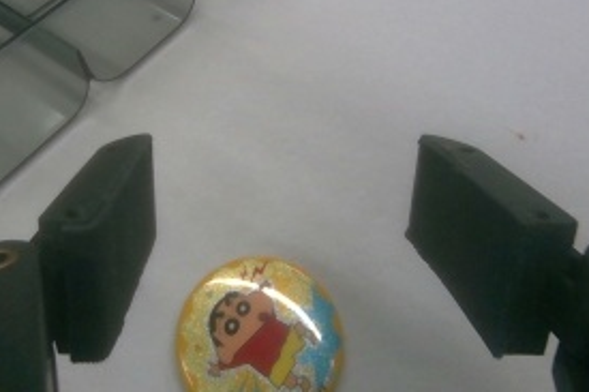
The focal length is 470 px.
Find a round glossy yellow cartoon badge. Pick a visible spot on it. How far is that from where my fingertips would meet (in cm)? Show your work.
Where the fingertips would meet: pixel (280, 162), depth ≈ 11.2 cm
Round glossy yellow cartoon badge: pixel (258, 322), depth ≈ 12.5 cm
Ahead = object depth − fingertip depth = 12.5 − 11.2 = 1.3 cm
Right of the fingertips ≈ -0.5 cm
Down from the fingertips ≈ 4.4 cm
Total distance = √(ahead² + right² + down²) = √(1.3² + (-0.5)² + 4.4²) = 4.6 cm
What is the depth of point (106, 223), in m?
0.069
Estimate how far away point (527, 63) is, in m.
0.180
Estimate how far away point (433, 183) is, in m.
0.088
